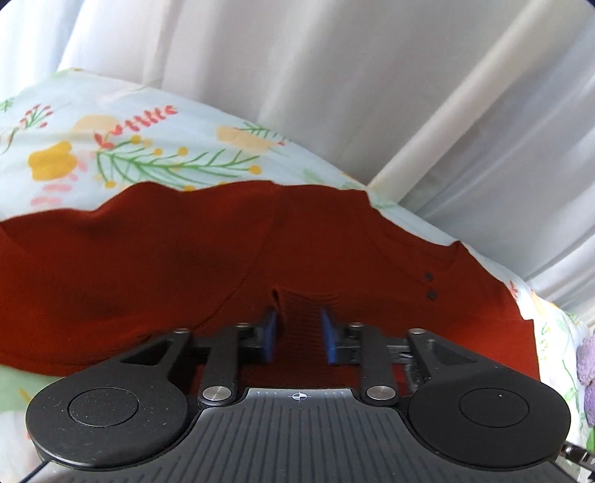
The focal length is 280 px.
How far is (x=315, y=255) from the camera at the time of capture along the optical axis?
23.2 centimetres

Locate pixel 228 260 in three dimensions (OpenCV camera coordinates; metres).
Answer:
(-0.050, 0.012, 0.194)

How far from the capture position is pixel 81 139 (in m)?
0.21

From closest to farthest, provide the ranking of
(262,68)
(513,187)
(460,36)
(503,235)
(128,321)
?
(128,321) < (460,36) < (262,68) < (513,187) < (503,235)

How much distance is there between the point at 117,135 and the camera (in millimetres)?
230

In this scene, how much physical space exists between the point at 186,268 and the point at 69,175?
6.02 inches

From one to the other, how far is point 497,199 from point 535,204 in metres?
0.09

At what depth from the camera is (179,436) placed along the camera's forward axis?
0.147ft

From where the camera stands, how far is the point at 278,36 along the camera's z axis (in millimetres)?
263

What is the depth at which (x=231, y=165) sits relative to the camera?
0.27 meters

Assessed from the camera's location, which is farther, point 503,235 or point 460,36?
point 503,235

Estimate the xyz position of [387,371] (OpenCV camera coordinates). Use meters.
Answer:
(0.025, 0.036, 0.069)

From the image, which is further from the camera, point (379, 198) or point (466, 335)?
point (379, 198)

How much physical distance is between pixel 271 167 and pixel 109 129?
18.8 centimetres

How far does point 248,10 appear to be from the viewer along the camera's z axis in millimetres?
238

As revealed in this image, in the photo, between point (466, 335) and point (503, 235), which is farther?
point (503, 235)

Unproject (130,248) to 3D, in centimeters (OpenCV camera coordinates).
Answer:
(-11.3, 0.3, 16.4)

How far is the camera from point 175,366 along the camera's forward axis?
0.07 metres

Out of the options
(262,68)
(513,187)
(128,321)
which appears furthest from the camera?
(513,187)

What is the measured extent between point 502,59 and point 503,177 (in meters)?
0.20

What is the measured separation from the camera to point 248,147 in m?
0.29

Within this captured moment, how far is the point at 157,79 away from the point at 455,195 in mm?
487

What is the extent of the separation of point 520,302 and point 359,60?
17.90 inches
